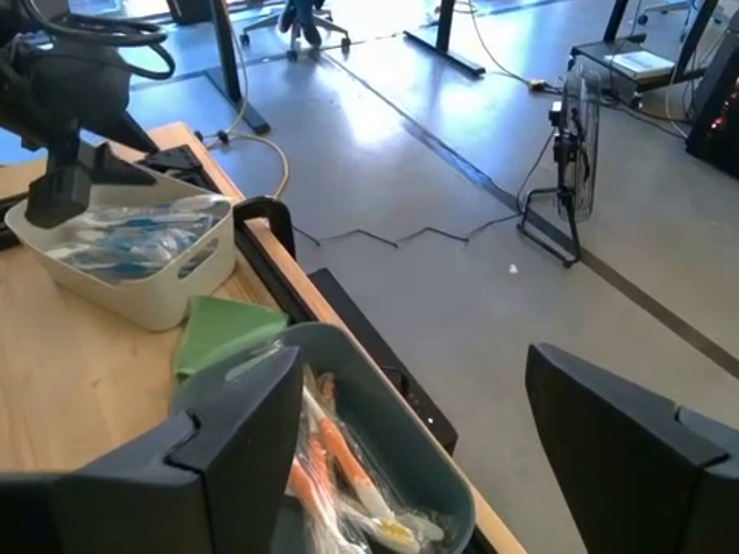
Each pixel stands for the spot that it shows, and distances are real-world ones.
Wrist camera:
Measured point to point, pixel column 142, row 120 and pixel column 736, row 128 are 277 cm apart.
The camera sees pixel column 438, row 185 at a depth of 215 cm.
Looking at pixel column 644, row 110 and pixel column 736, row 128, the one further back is pixel column 644, row 110.
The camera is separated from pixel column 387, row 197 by 208 cm.
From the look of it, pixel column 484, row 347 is 155 cm from the camera.
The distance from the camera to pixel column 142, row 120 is 243 cm.
